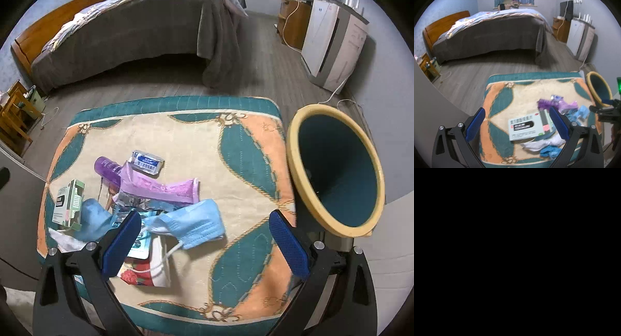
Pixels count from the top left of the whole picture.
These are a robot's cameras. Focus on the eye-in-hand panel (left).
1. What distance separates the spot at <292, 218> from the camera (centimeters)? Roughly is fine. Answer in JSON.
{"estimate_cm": 19}
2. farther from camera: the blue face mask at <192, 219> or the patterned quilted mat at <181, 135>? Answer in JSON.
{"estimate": "patterned quilted mat"}
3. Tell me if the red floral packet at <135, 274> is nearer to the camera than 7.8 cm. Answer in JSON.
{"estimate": false}
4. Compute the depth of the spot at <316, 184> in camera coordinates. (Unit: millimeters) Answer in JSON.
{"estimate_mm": 401}
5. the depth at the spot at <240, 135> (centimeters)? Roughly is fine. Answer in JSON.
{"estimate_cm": 25}
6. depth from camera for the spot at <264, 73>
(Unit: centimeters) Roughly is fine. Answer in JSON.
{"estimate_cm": 71}
